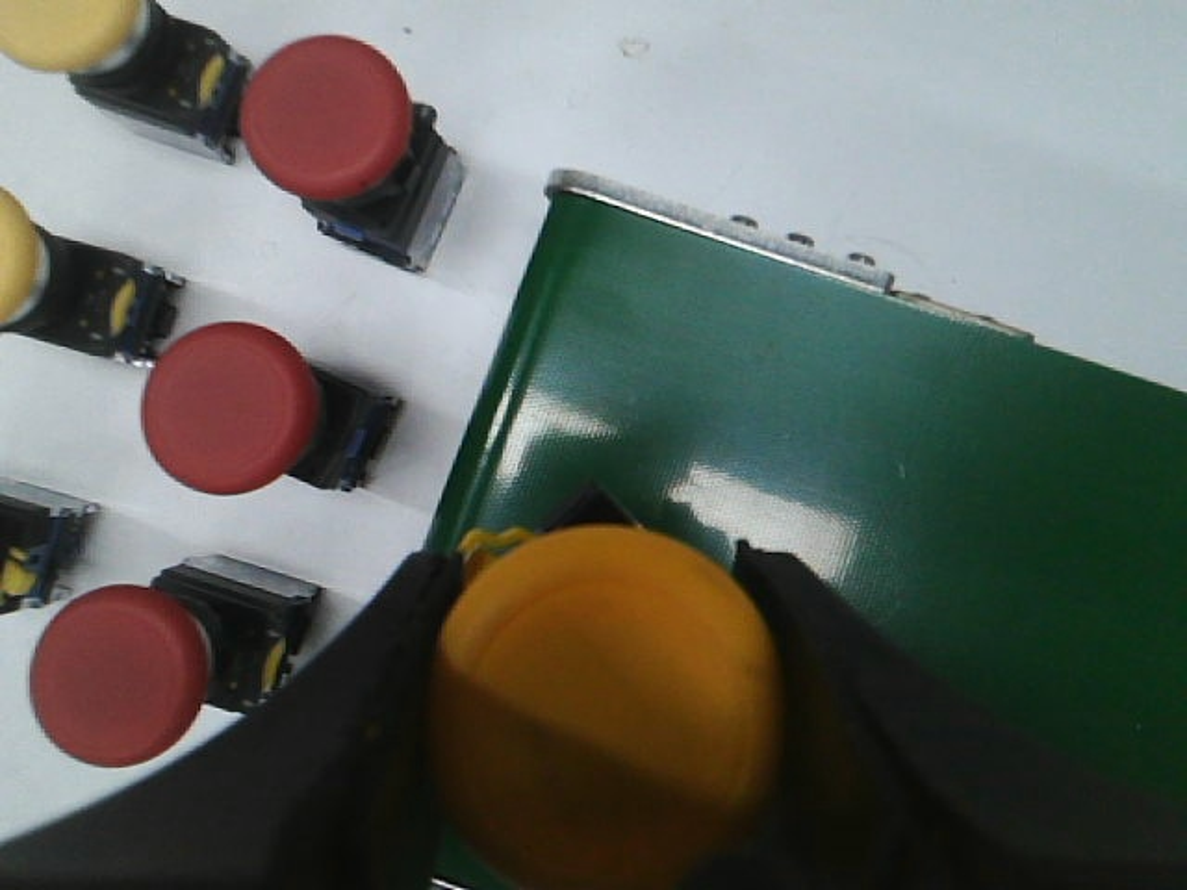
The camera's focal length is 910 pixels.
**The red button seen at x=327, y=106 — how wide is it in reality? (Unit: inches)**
1.5 inches or so.

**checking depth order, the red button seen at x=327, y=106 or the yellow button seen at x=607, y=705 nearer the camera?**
Should be the yellow button.

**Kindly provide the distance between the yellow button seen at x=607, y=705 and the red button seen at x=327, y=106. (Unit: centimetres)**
Approximately 15.8 centimetres.

